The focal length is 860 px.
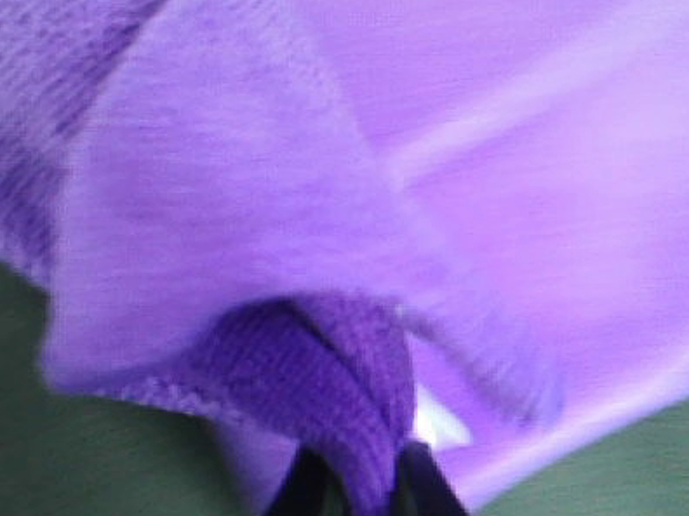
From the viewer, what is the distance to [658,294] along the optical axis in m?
0.226

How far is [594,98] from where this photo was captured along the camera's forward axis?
224mm

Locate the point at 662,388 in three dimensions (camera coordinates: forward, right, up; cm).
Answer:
(22.5, 8.4, -3.4)

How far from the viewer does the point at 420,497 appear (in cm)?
9.7

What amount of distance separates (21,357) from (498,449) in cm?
11.4

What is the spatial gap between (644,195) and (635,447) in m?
0.067

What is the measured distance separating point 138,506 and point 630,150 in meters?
0.152

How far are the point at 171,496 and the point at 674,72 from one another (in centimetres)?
16.8

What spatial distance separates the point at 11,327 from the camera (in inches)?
7.28

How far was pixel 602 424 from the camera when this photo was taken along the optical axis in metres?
0.222

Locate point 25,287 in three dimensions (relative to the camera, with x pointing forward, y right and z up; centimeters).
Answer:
(18.6, -6.8, -0.6)

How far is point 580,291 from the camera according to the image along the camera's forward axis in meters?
0.221

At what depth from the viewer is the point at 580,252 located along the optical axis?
22.1cm

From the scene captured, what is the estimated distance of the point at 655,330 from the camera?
0.225 m

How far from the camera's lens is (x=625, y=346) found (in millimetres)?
222

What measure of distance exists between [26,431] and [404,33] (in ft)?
0.411

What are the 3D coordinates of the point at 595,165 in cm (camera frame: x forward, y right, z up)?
(22.4, 6.6, 2.4)

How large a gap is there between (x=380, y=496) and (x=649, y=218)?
0.517 feet
